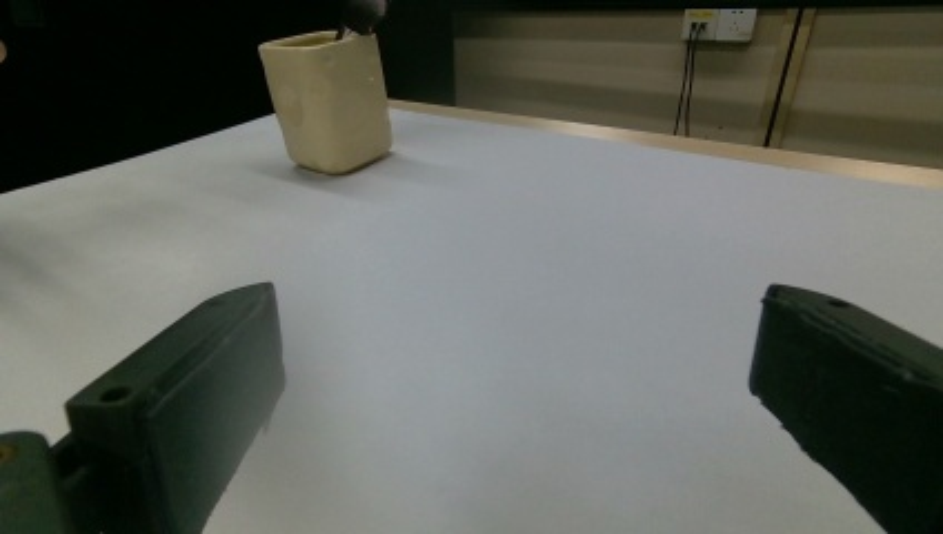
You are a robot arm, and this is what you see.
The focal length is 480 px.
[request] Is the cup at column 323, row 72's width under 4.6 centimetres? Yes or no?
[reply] No.
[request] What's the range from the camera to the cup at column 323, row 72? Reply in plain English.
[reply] The depth of the cup at column 323, row 72 is 38.3 centimetres.
